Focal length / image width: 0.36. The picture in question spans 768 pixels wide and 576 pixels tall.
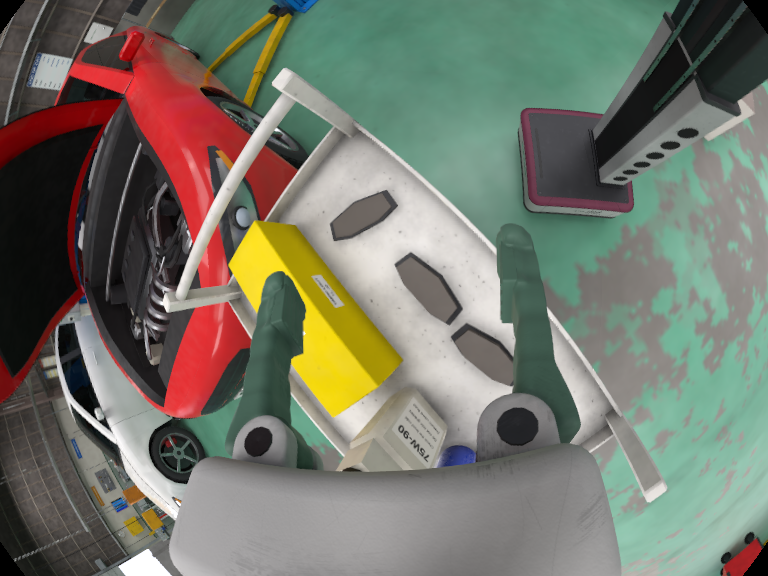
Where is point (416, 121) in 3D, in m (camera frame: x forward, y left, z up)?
(1.167, -0.157, 0.803)

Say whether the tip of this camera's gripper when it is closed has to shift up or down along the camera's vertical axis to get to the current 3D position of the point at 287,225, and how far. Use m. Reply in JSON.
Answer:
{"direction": "up", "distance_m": 0.098}

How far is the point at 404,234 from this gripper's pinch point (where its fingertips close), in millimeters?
273

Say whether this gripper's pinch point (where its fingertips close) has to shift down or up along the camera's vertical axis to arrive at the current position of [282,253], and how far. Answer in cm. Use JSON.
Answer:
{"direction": "up", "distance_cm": 4.1}

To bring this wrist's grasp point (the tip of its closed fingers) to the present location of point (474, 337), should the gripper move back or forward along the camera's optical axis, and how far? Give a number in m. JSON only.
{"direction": "forward", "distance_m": 0.224}

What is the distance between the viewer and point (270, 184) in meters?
0.866

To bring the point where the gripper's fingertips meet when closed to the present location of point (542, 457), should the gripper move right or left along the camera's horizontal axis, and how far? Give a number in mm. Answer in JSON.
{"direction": "right", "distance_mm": 21}

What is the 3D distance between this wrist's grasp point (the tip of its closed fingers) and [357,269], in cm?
30.3

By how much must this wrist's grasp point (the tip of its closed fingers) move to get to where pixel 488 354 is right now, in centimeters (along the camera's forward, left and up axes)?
(21.8, -13.9, -9.9)

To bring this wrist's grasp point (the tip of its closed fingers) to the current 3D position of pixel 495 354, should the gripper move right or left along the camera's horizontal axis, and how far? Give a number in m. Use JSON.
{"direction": "right", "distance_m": 0.148}

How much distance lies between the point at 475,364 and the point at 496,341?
43mm

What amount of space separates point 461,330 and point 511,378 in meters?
0.100

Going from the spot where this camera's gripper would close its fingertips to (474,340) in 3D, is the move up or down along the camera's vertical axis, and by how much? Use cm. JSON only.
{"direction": "down", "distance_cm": 8.0}

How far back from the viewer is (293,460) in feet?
0.193

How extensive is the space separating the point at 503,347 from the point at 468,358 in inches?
2.04

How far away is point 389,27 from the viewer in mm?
1133

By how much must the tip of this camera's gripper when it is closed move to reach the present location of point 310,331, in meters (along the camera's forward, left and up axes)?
(0.223, 0.103, -0.066)

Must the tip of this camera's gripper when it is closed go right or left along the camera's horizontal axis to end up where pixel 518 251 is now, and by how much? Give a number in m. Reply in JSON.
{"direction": "right", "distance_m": 0.050}

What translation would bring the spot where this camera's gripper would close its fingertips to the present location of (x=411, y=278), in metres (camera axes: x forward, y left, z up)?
(0.250, -0.034, 0.005)

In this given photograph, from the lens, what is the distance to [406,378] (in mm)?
422
